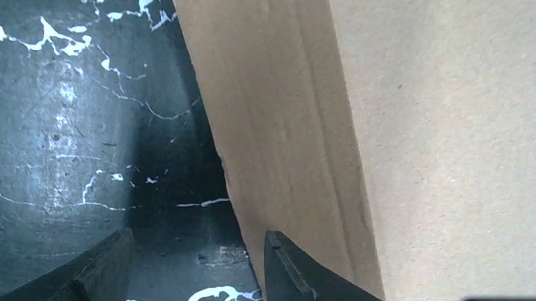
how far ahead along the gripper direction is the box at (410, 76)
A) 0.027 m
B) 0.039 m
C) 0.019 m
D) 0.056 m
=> B
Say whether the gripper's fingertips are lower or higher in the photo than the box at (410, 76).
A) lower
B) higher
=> A
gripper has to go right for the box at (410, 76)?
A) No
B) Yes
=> B
